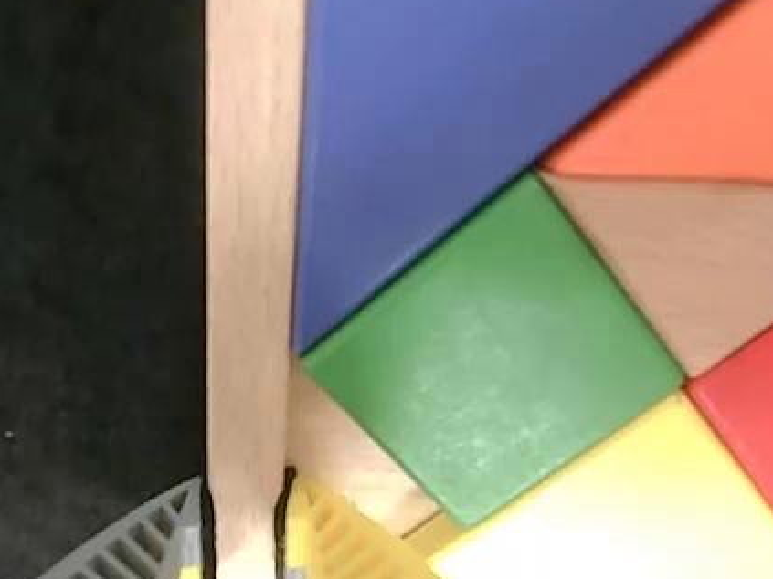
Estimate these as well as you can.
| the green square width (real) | 3.4 cm |
